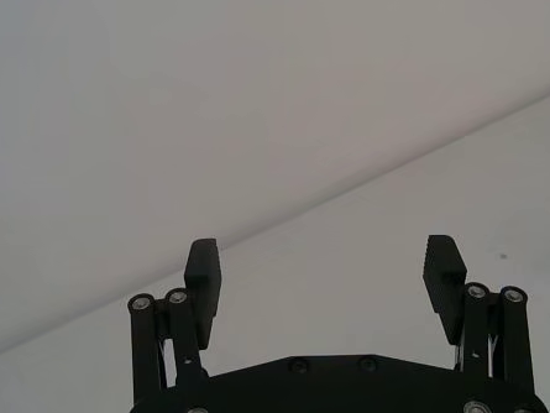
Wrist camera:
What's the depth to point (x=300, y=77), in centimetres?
37.7
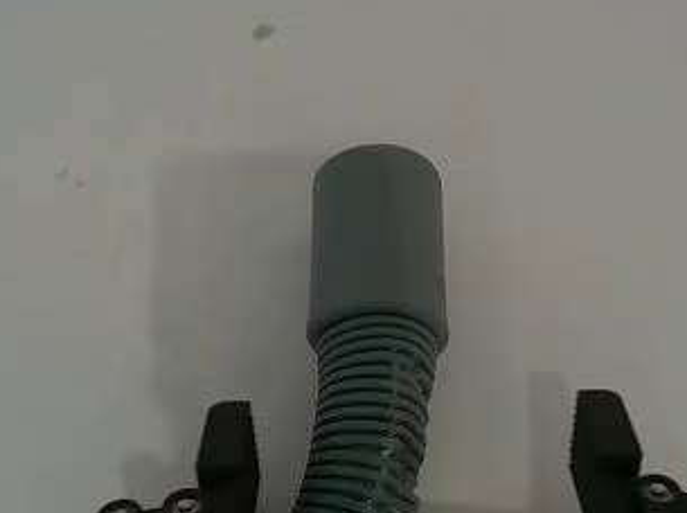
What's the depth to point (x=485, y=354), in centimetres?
17.4
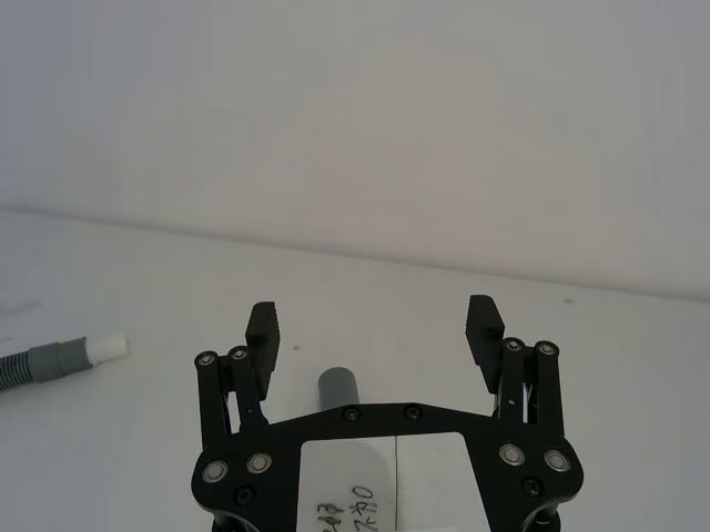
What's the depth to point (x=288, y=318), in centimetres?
38.6
